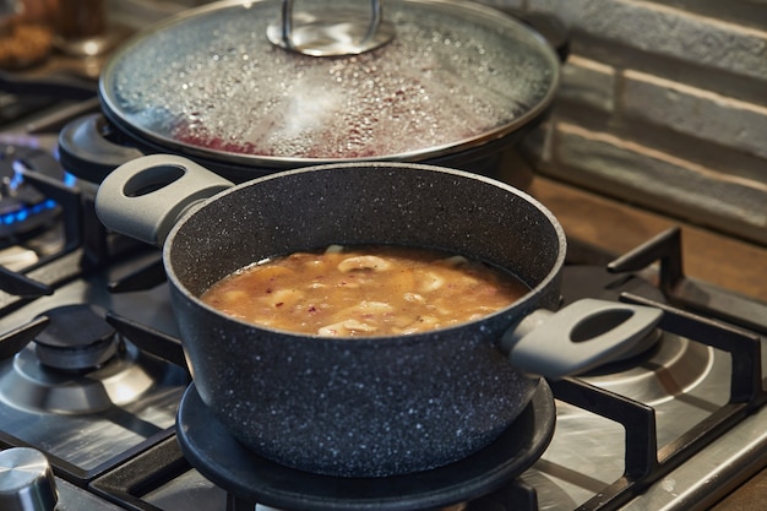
distance the mushroom sauce at pixel (x=365, y=292) to the gas burner at pixel (x=658, y=371): 23.0 cm
